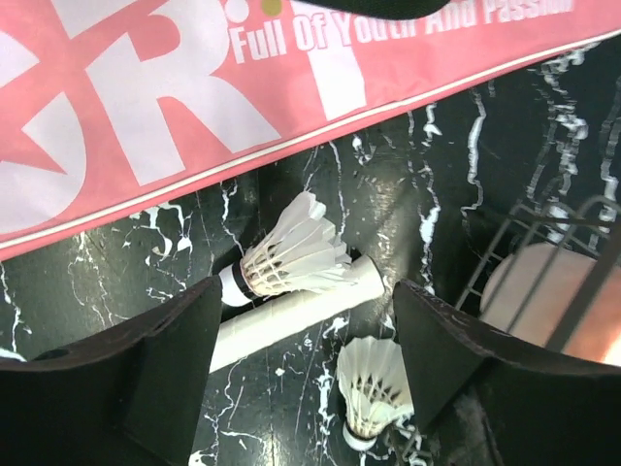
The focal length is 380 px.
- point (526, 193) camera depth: 30.1 cm
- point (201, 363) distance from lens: 12.0 cm
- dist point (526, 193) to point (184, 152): 26.0 cm
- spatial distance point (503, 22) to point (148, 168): 23.7 cm
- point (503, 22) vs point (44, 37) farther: point (503, 22)
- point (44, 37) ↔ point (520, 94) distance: 30.4 cm
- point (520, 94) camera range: 28.0 cm
